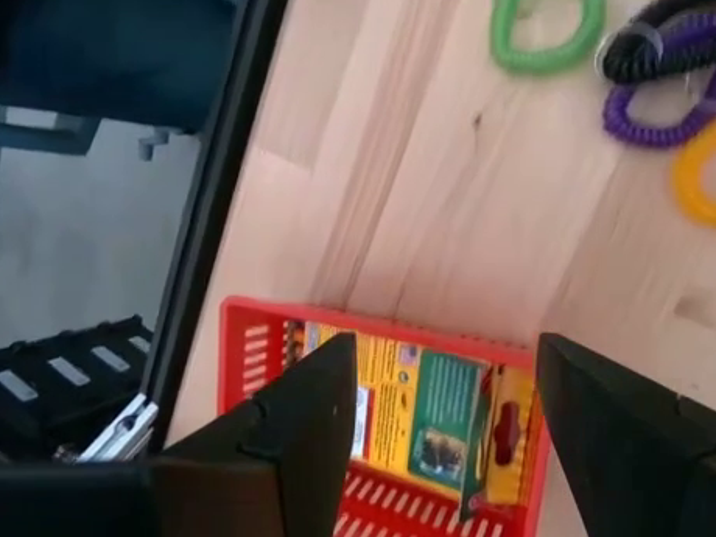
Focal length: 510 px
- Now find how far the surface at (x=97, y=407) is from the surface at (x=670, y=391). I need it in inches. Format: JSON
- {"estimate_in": 19.4}
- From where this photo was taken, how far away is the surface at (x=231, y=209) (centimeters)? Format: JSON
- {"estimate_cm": 30.7}
